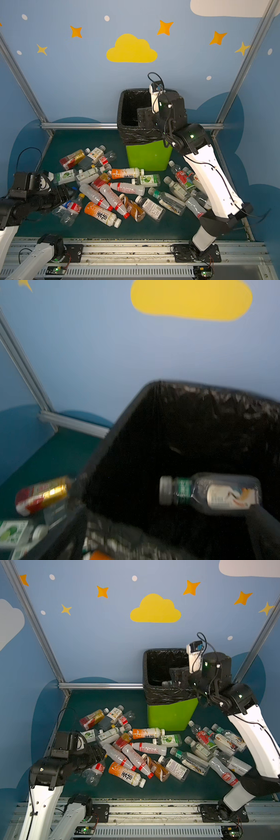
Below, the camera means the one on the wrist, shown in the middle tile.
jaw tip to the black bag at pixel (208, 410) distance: 29.8 centimetres.
